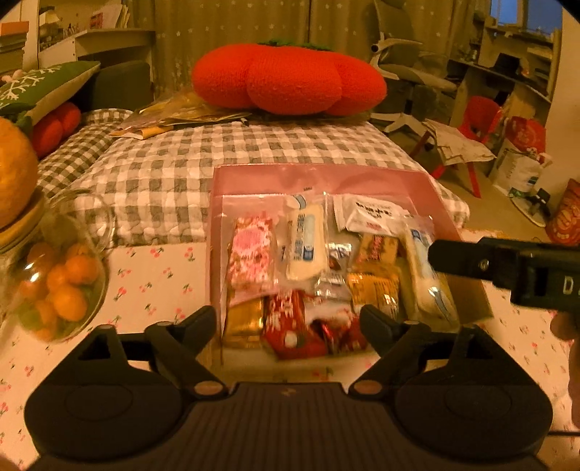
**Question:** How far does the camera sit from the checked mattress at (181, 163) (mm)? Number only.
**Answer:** 301

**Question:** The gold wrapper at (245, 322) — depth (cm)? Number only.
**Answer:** 20.8

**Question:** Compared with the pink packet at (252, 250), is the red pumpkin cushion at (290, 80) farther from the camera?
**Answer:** Yes

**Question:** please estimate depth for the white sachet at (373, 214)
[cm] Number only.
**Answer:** 26.8

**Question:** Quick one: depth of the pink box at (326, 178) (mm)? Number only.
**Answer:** 296

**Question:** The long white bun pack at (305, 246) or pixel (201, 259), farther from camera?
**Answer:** pixel (201, 259)

